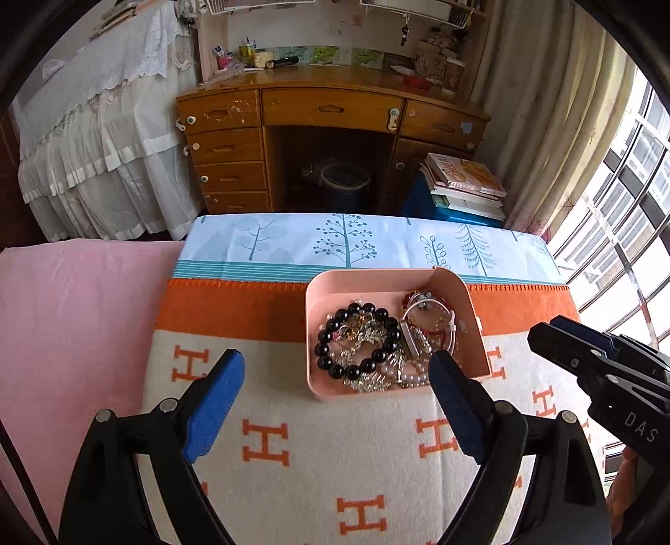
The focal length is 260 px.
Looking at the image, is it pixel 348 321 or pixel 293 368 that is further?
pixel 348 321

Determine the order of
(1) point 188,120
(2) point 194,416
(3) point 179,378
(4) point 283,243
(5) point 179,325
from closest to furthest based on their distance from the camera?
(2) point 194,416 → (3) point 179,378 → (5) point 179,325 → (4) point 283,243 → (1) point 188,120

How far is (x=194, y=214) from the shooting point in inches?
46.31

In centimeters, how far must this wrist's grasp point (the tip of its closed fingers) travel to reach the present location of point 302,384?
13.6

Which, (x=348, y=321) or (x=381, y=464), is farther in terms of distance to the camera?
(x=348, y=321)

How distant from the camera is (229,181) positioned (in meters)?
1.003

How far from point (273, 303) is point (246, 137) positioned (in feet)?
2.732

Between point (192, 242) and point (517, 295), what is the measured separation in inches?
19.43

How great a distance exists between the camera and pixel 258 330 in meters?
0.273

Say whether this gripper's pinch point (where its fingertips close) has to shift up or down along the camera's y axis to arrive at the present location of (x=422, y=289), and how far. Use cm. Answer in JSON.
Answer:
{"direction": "up", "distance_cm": 2.8}

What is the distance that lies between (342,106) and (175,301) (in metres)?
0.807

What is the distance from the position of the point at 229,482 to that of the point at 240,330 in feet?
0.552

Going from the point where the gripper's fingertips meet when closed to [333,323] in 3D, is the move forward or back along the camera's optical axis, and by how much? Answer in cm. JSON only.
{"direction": "forward", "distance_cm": 13.7}

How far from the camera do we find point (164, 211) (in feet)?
3.107

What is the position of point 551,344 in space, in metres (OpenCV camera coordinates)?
(0.125, 0.035, 0.105)

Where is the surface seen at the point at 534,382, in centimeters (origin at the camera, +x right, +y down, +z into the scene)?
(26.7, 13.1, 24.5)

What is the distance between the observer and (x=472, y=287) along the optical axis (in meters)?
0.319

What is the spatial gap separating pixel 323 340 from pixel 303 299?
0.200ft

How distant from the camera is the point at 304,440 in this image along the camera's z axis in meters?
0.213

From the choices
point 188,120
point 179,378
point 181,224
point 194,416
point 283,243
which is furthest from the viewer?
point 181,224

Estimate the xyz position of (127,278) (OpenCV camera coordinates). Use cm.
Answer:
(-45.2, -1.2, 43.2)

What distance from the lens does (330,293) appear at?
0.296m

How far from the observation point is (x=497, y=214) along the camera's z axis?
0.702m

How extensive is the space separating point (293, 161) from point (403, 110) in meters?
0.688

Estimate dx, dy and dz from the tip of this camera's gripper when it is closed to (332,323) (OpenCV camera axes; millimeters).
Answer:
(-1, 6, 137)

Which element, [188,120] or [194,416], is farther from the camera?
[188,120]

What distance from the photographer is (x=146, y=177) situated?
2.708 ft
